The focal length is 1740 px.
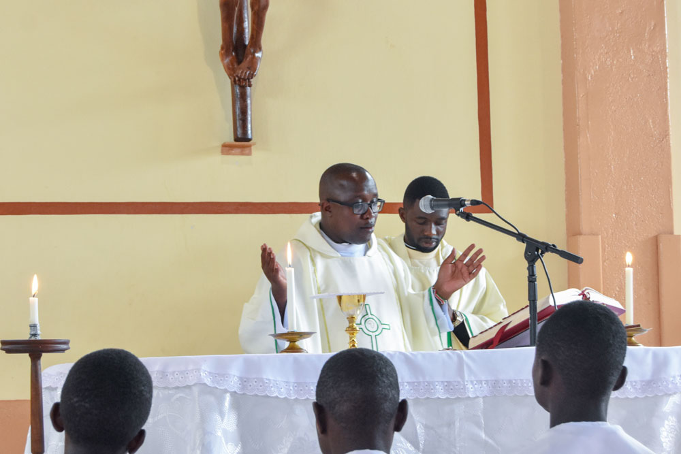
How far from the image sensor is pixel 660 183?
35.4 feet

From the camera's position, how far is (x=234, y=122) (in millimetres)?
10167

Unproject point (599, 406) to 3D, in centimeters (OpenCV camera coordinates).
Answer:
(65, 45, 438)

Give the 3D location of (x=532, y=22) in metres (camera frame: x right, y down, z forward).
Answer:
(1.25, -1.33, 11.32)

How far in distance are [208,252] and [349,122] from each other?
1293 mm

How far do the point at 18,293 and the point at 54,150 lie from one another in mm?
855

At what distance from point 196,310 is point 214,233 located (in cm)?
46

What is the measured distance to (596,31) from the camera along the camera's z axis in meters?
11.0

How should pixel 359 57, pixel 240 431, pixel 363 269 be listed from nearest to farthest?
pixel 240 431, pixel 363 269, pixel 359 57

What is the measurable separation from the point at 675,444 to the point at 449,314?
260cm

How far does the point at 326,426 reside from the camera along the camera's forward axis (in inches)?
164

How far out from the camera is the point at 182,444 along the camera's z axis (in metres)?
5.77

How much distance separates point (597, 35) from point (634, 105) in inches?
20.3

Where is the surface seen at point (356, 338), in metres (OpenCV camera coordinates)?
(0.08, 0.55, 8.56)

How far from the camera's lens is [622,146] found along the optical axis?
10.8 metres

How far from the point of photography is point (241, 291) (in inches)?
402

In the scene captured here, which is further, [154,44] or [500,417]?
[154,44]

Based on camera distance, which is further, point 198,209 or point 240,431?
point 198,209

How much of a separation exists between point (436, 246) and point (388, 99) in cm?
131

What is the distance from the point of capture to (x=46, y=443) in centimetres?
601

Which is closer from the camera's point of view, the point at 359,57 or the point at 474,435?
the point at 474,435

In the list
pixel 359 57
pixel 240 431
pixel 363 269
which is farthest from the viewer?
pixel 359 57

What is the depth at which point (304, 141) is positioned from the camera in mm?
10587
